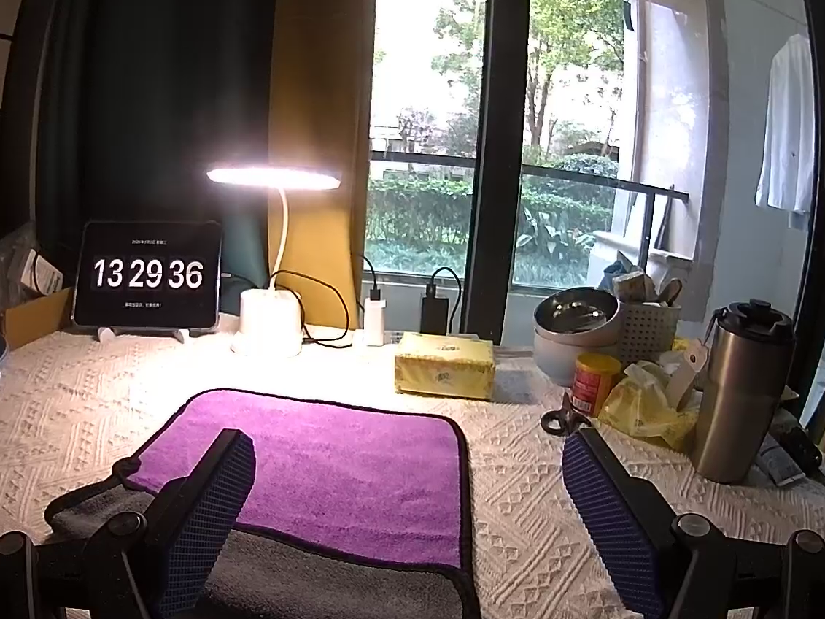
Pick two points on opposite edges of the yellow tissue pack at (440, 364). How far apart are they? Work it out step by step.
True size ≈ 11.7 cm
Endpoints: (395, 360), (493, 370)
Size in pixels = √((493 − 395)² + (370 − 360)²) = 99 px
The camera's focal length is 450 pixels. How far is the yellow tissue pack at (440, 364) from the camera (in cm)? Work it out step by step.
Distance from the camera = focal length × true size / size in pixels = 450 × 11.7 / 99 = 53.2 cm
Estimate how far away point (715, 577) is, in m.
0.053
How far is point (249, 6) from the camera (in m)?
0.528
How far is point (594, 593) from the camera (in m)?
0.237
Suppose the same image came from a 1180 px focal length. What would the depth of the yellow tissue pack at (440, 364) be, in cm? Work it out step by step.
Distance from the camera = focal length × true size / size in pixels = 1180 × 11.7 / 99 = 139.5 cm
